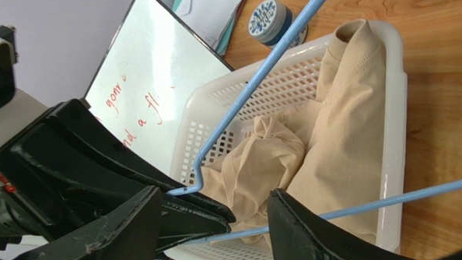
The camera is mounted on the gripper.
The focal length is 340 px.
Prompt: Say right or left: where are the gripper jaws relative to the beige cloth seen at column 332, row 128 in the photo?
Response: left

Prompt: Would advancing the gripper 10 centimeters along its pointing direction leave the fingertips short of the point level with the beige cloth seen at column 332, row 128? Answer yes or no.
Response: yes

